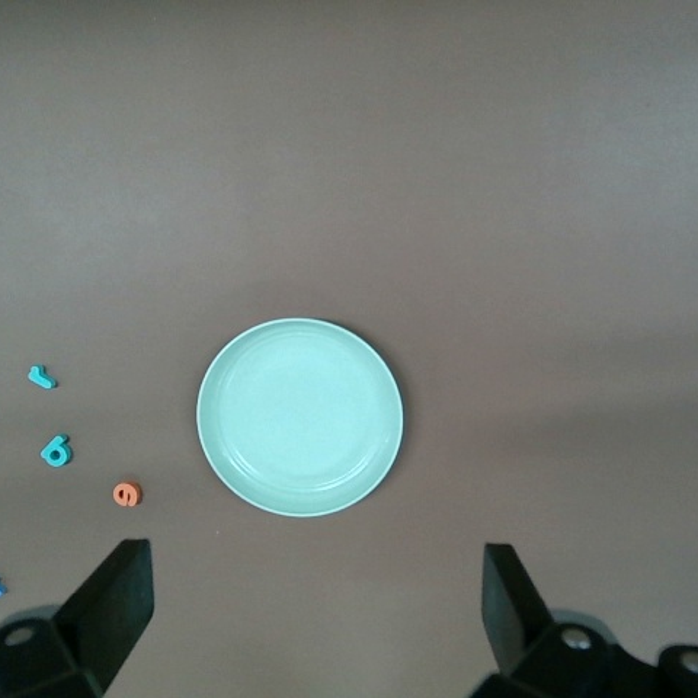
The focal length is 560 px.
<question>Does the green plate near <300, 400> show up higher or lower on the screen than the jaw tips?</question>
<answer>Higher.</answer>
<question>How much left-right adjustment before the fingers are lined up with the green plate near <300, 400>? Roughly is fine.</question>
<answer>45 mm to the left.</answer>
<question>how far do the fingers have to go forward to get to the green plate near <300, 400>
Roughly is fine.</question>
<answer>Approx. 394 mm.</answer>
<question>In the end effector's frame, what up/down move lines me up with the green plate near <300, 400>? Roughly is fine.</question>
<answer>35 mm down.</answer>
